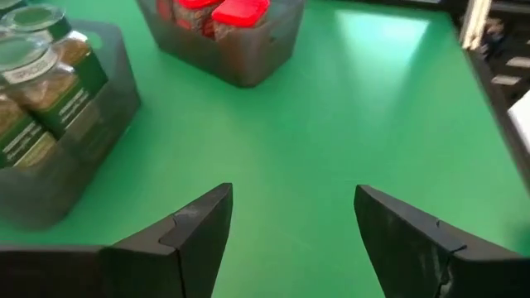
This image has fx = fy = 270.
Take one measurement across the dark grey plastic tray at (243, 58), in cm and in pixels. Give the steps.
True size ≈ 18.8 cm
Opposite edges: (157, 43), (294, 43)
Size in pixels = 294 - 157 = 137 px
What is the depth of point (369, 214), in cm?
9.1
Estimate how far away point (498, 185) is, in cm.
26.6
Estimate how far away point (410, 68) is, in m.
0.377
